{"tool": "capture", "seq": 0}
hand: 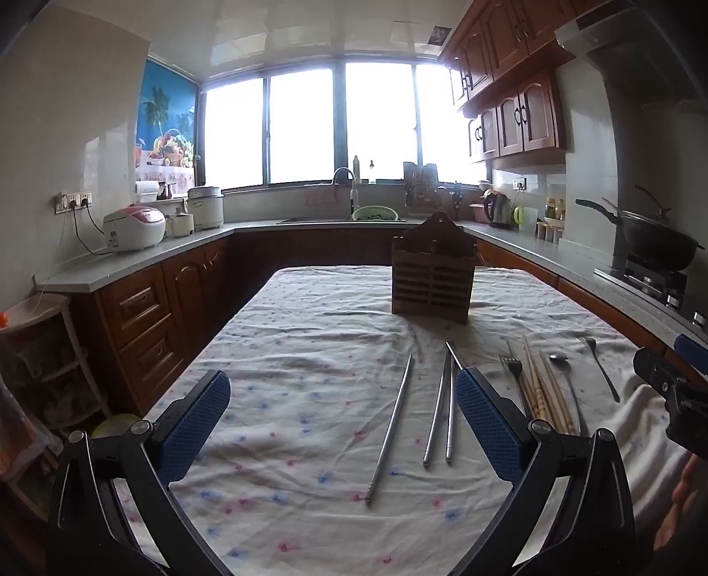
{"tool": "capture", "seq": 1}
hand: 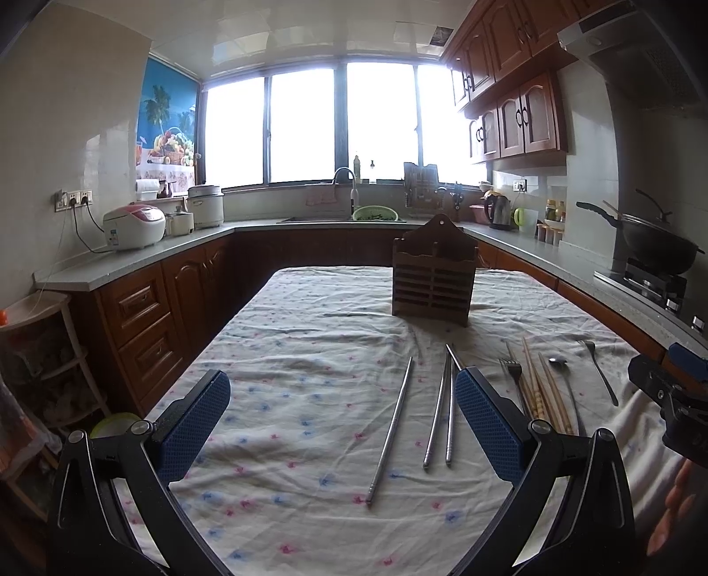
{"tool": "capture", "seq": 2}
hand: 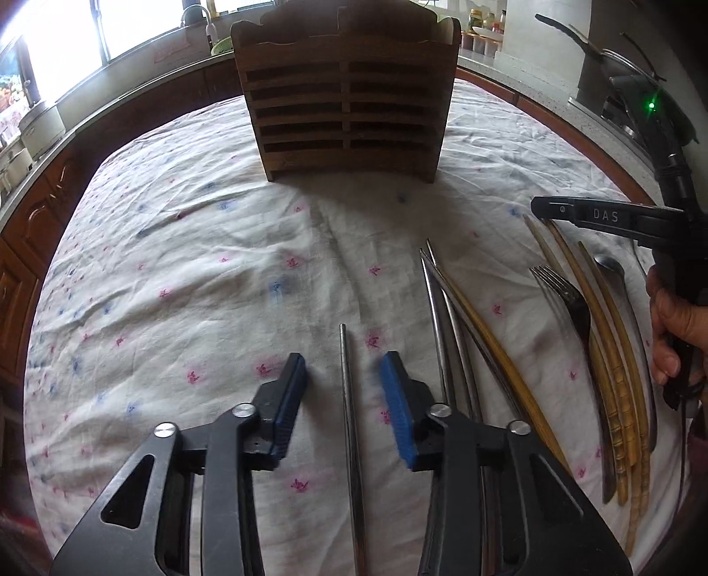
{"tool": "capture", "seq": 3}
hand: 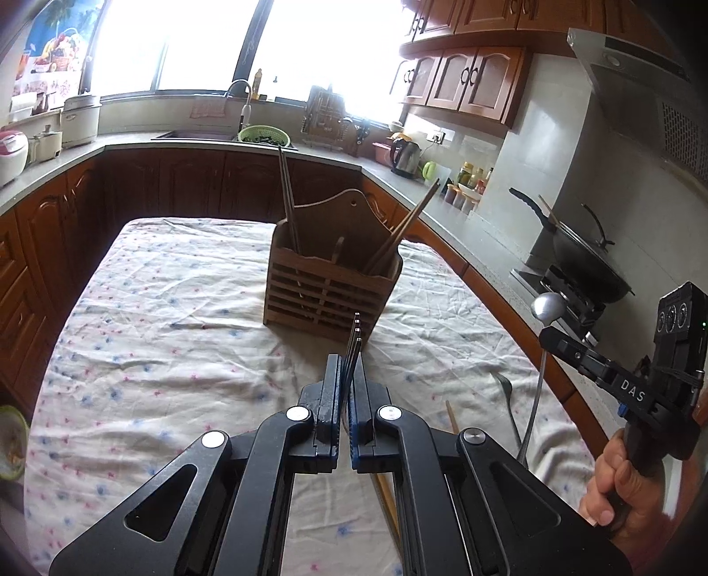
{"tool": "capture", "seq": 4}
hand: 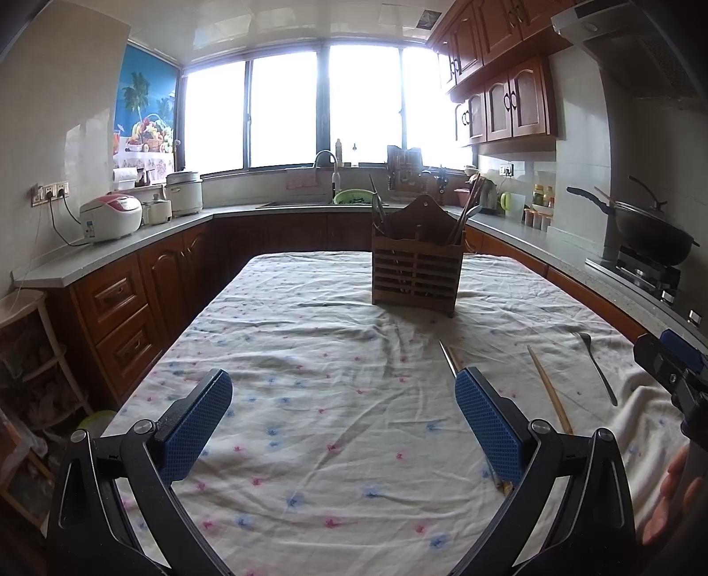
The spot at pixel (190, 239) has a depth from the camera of 130 centimetres.
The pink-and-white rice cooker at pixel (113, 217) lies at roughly 86 centimetres from the camera.
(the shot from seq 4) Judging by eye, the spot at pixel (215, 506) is 14 centimetres from the camera.
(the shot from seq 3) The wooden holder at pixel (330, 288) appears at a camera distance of 32 centimetres.
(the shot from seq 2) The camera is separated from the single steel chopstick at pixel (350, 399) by 12 centimetres.
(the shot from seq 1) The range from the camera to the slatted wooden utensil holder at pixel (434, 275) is 45 centimetres.
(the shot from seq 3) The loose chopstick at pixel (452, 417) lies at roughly 31 centimetres from the camera.
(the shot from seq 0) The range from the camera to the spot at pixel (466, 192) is 188 centimetres.
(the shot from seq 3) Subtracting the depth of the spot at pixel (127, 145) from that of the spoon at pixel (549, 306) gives -72 centimetres.
